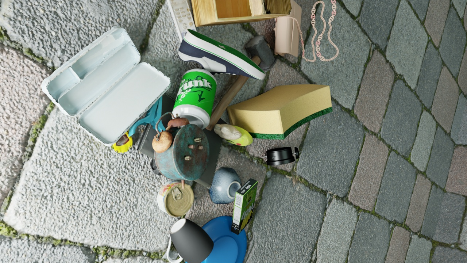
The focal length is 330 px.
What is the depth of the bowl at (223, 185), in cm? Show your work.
Endpoints: (225, 167), (225, 204)
True size ≈ 10.4 cm
Size in the image = 204 - 167 = 37 px
Depth = focal length × true size / size in the image = 330 × 10.4 / 37 = 92.8 cm
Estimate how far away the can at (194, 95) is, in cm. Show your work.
Endpoints: (205, 70), (190, 123)
True size ≈ 13.2 cm
Size in the image = √((205 - 190)² + (123 - 70)²) = 55 px
Depth = focal length × true size / size in the image = 330 × 13.2 / 55 = 79.2 cm
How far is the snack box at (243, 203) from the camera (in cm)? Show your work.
Endpoints: (247, 181), (239, 233)
True size ≈ 15.1 cm
Size in the image = √((247 - 239)² + (233 - 181)²) = 53 px
Depth = focal length × true size / size in the image = 330 × 15.1 / 53 = 94.0 cm
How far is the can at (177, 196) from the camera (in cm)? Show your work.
Endpoints: (156, 199), (194, 199)
True size ≈ 9.3 cm
Size in the image = 194 - 156 = 38 px
Depth = focal length × true size / size in the image = 330 × 9.3 / 38 = 80.8 cm
